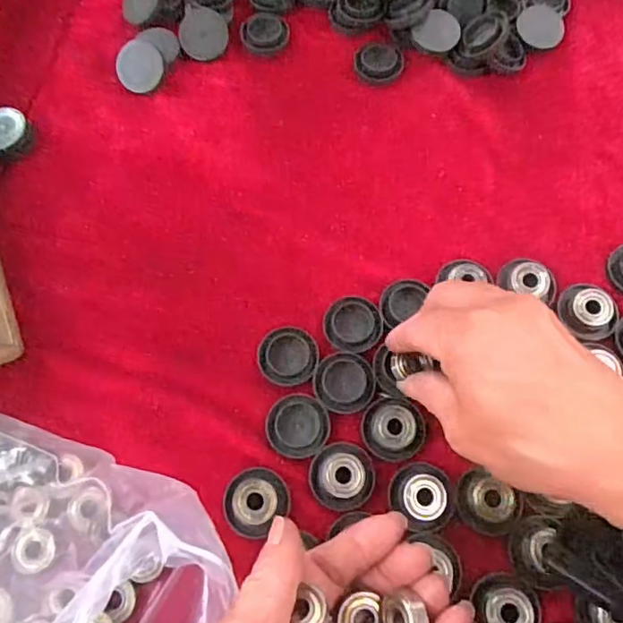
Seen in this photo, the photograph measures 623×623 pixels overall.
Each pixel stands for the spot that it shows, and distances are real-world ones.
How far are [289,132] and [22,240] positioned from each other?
0.179 m

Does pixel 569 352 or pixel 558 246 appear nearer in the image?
pixel 569 352

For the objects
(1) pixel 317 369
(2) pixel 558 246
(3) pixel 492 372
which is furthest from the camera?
(2) pixel 558 246

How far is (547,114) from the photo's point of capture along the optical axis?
1.237 ft

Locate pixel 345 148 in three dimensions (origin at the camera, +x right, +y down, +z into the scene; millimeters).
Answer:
(22, -106, 369)

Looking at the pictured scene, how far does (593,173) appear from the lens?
0.363 m

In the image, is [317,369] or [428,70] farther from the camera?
[428,70]

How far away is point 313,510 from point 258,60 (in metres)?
0.293

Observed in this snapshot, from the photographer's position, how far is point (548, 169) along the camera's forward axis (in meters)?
0.363

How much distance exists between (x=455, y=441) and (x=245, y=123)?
0.811ft

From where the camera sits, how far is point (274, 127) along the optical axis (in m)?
0.376

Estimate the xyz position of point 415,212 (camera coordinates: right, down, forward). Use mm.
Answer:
(65, -61, 353)

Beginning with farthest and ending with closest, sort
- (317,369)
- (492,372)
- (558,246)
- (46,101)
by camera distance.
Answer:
(46,101) > (558,246) > (317,369) > (492,372)

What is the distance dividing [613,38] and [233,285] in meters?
0.317

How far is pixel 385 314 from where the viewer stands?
321 millimetres

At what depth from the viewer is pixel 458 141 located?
0.368 m

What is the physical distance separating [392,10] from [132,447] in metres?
0.325

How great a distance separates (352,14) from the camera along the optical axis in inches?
15.32

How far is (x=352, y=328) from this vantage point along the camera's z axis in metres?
0.318

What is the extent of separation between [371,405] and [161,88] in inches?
9.84

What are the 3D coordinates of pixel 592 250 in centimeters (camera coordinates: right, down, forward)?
(16.9, -3.7, 34.3)

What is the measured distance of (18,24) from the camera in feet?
1.289

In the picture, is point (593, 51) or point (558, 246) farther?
point (593, 51)
